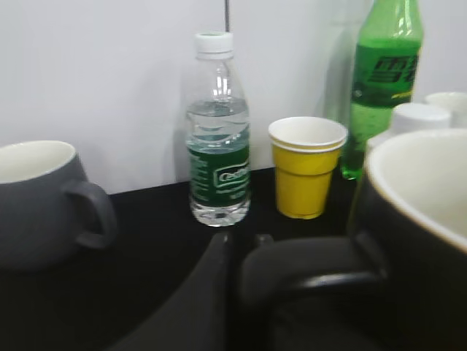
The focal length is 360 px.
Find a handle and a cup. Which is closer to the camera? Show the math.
Handle: pixel (88, 190), depth ≈ 26.5 cm
Cup: pixel (297, 182), depth ≈ 32.9 cm
Depths: 26.5 < 32.9
Closer: handle
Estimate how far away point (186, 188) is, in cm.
39.7
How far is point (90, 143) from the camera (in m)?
0.360
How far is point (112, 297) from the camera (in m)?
0.260
